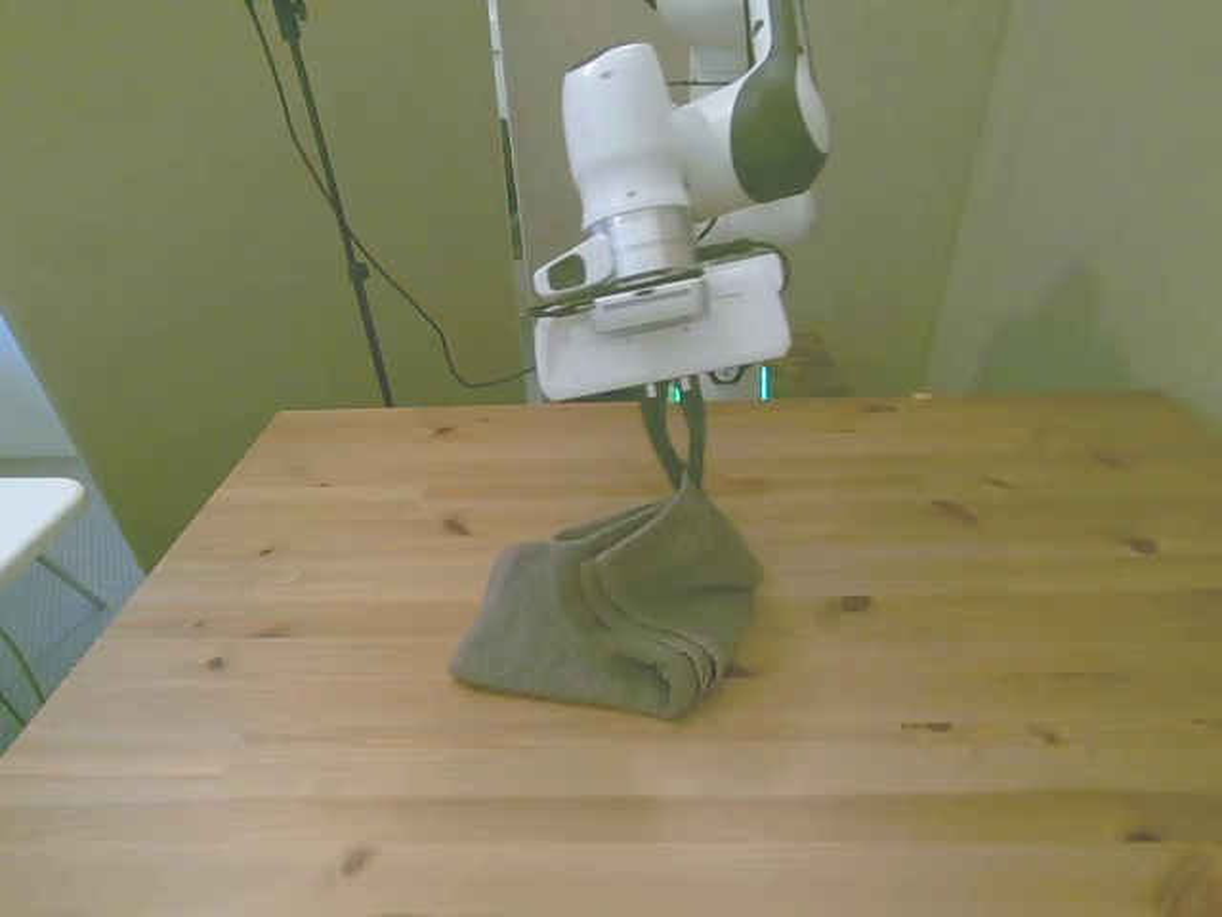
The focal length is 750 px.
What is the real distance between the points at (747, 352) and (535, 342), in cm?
16.6
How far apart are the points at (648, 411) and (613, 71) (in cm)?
25.3
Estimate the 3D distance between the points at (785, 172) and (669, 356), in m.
0.166
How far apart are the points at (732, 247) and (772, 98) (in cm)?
11.0
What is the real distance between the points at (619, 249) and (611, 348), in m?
0.077
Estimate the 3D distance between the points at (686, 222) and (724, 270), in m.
0.047
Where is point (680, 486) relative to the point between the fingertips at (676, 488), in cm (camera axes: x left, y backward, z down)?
-0.2, 1.2, -0.2
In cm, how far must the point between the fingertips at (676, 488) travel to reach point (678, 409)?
6.6
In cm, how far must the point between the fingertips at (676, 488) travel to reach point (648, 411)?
6.8
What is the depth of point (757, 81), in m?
0.571
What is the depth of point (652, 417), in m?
0.602
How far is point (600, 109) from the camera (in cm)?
55.2
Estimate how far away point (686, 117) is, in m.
0.609
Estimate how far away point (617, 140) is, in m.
0.551
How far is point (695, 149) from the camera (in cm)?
59.8
